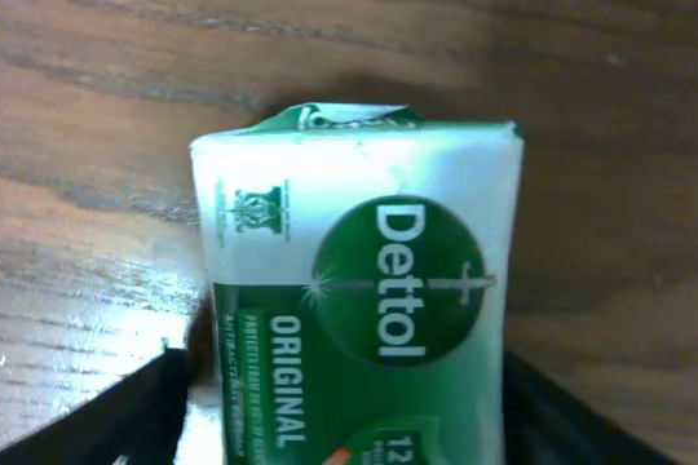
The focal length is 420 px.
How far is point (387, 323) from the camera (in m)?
0.069
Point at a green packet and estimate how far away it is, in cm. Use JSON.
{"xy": [356, 194], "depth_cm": 6.5}
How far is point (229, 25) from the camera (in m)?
0.090
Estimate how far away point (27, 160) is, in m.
0.093
